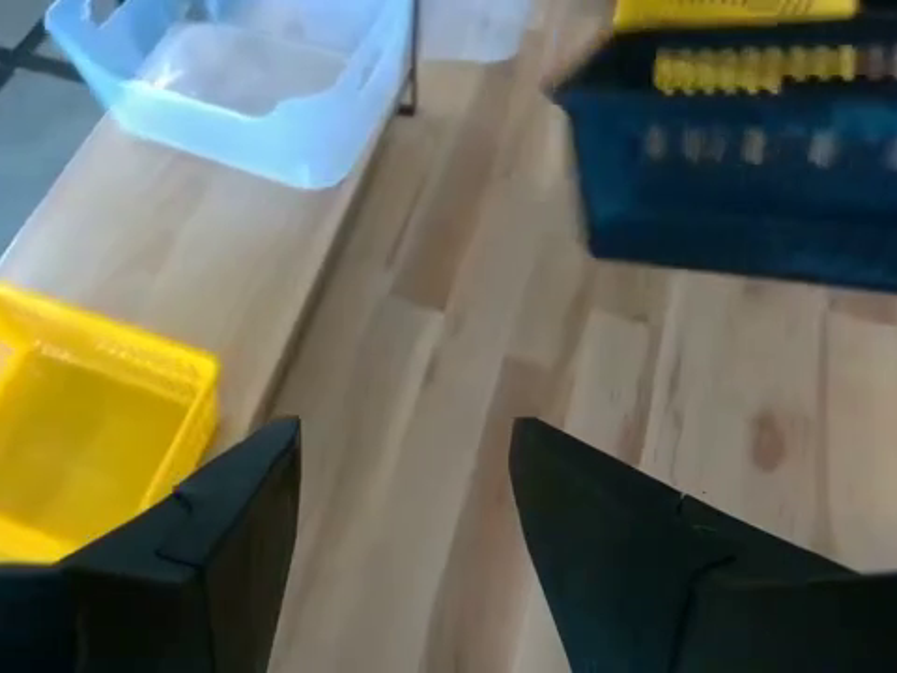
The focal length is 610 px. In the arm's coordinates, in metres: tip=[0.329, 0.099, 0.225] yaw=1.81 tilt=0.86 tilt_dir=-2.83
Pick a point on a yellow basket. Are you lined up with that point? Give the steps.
Yellow basket: pixel (32, 421)
Where the gripper would land, going straight down: (422, 600)
Offset right in the image ≈ -0.214 m
Offset up in the image ≈ 0.090 m
Image right, in the arm's axes = (cos(yaw), sin(yaw)) = (cos(1.81), sin(1.81)) = (-0.237, 0.972)
Image up, in the arm's axes = (-sin(yaw), cos(yaw)) = (-0.972, -0.237)
Move = offset right · image right + offset up · image up = -0.214 · (-0.237, 0.972) + 0.090 · (-0.972, -0.237) = (-0.037, -0.229) m
New position = tip + move = (0.329, 0.099) + (-0.037, -0.229) = (0.292, -0.130) m
Length of the move = √((-0.037)² + (-0.229)²) = 0.232 m
Lined up (within 0.02 m)? 0.232 ≥ 0.02, so no
